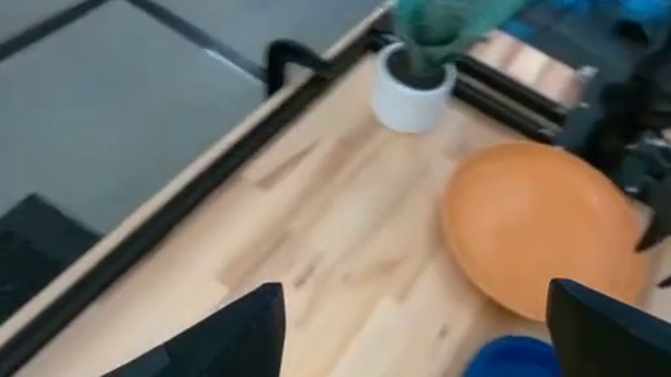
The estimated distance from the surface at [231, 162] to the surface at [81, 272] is 19.7 cm.
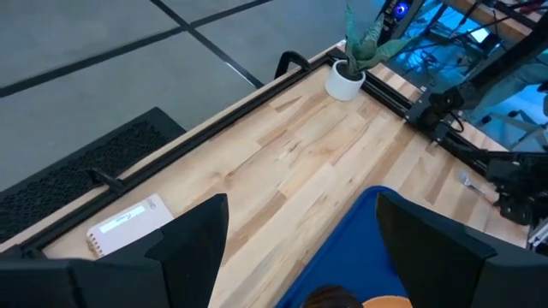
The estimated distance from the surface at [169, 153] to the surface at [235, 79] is 157.9 cm.
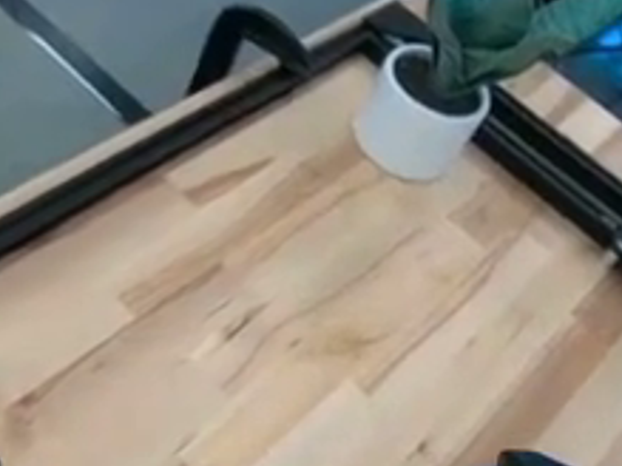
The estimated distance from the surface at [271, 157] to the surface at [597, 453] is 35.7 cm.
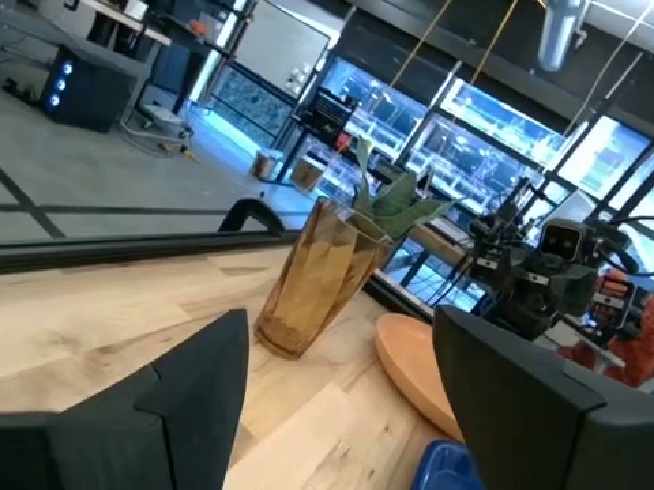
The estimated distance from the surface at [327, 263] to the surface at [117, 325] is 19.3 cm.
